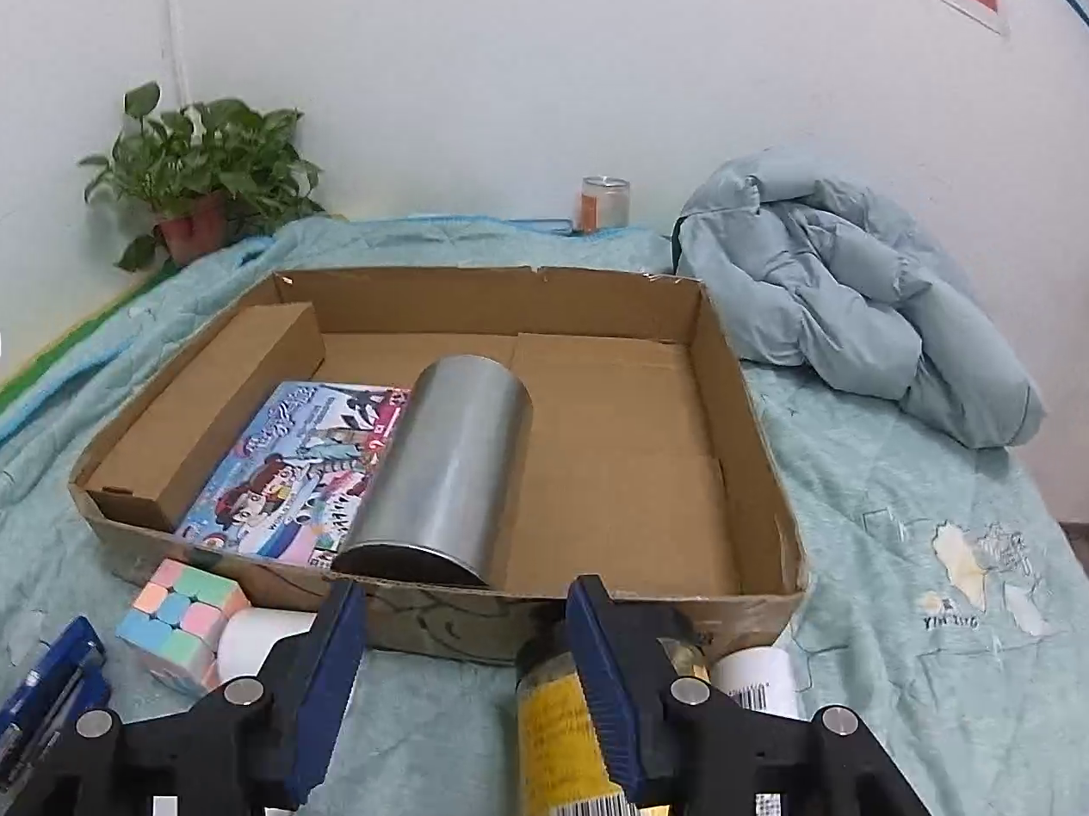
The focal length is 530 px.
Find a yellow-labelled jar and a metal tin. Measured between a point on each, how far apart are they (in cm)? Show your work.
Yellow-labelled jar: pixel (572, 766), depth ≈ 15.5 cm
Metal tin: pixel (442, 478), depth ≈ 25.5 cm
Gap in the image plane ≈ 10.6 cm
Depth gap = 25.5 − 15.5 = 10.0 cm
Total distance = √(gap in the image plane² + depth gap²) = √(10.6² + 10.0²) = 14.6 cm
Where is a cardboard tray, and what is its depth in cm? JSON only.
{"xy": [727, 407], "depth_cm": 34.4}
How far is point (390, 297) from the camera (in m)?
0.508
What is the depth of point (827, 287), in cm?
40.0
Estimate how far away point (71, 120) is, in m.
0.596
